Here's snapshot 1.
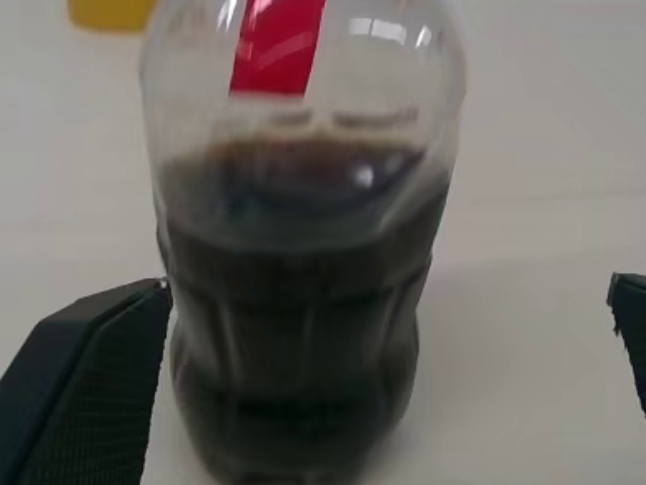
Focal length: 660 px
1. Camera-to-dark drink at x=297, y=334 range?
5.1in.
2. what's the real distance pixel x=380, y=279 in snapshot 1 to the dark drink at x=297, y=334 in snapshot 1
0.8in.
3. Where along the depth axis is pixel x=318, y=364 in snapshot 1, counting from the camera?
5.4in.
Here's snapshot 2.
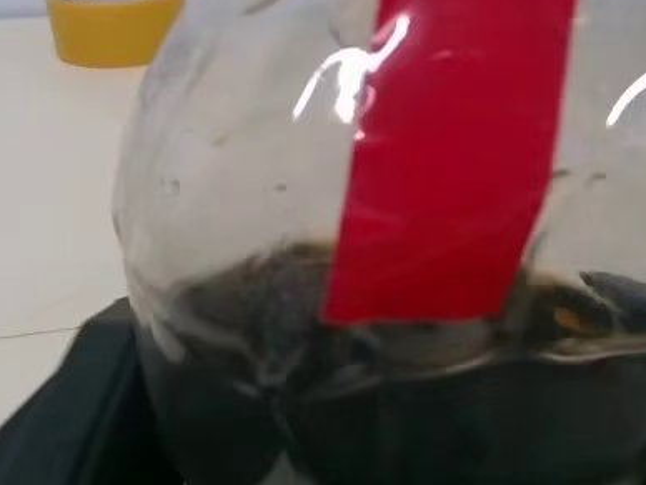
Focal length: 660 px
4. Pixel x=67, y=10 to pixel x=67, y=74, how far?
1.4in.
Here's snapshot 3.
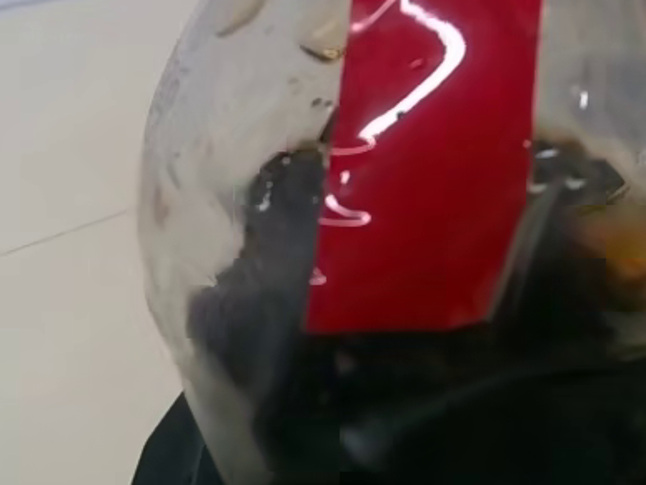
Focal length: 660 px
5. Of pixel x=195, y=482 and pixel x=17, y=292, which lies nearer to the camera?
Pixel x=195, y=482.
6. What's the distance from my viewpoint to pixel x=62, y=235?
9.7in.
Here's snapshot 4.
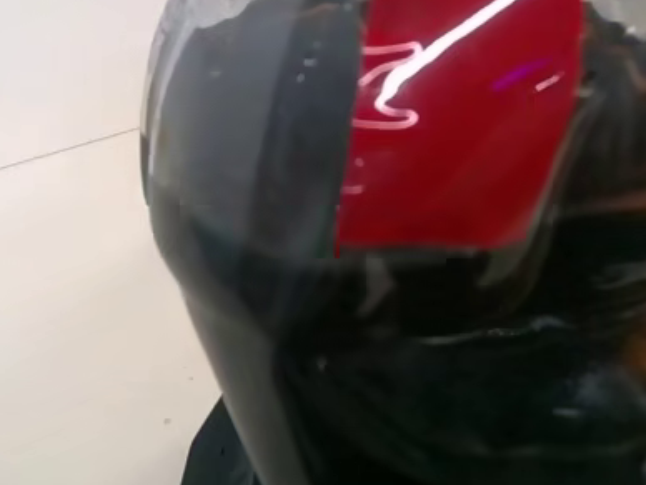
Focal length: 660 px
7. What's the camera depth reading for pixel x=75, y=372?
6.4in.
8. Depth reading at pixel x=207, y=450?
2.8in.
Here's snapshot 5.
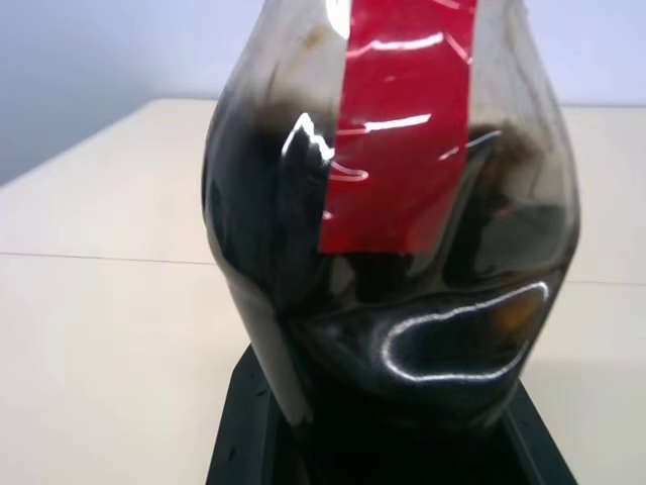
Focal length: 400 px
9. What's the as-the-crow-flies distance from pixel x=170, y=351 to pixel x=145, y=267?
3.0in.
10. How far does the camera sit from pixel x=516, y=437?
2.4in.
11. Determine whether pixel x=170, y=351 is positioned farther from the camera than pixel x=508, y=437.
Yes.
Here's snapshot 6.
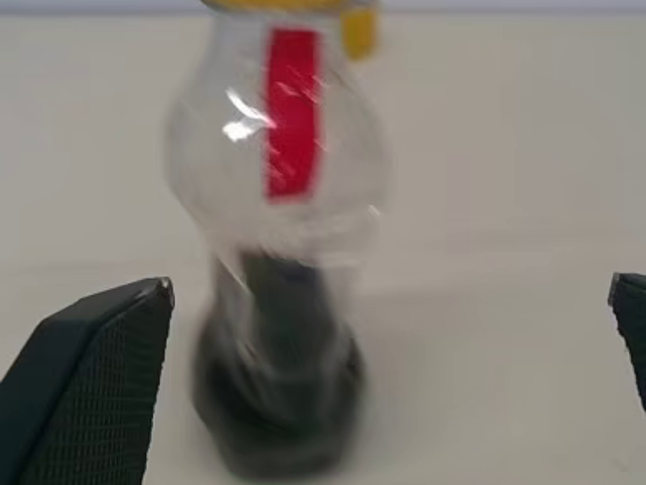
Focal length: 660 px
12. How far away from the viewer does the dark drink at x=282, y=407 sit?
7.4in.
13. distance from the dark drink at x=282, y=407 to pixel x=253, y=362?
0.6in.
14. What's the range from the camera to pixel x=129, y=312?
3.4in.
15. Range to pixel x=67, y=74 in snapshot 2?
15.3in.
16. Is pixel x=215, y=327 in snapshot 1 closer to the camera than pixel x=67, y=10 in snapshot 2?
Yes.
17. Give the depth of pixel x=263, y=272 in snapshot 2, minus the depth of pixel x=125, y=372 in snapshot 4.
-3.8in.
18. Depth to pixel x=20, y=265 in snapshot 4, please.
7.7in.
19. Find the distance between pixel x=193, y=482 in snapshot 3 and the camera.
2.5in.
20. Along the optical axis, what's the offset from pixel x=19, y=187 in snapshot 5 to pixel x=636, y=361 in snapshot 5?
-6.6in.
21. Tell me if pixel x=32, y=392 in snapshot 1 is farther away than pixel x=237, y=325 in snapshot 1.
No.
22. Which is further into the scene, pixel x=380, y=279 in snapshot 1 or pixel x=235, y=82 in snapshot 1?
Pixel x=380, y=279 in snapshot 1.
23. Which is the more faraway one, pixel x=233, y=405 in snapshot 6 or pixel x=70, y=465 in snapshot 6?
Pixel x=233, y=405 in snapshot 6.
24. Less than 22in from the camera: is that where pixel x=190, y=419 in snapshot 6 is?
Yes.
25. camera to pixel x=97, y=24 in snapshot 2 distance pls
15.0in.
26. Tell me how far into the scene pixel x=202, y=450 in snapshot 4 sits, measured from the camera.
2.8in.
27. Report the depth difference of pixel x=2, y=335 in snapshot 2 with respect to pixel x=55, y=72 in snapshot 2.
-7.6in.
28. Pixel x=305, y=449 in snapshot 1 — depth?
5.8in.
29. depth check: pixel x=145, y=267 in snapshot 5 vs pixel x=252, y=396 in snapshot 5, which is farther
Pixel x=145, y=267 in snapshot 5.
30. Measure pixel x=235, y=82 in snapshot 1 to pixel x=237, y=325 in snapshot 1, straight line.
1.9in.
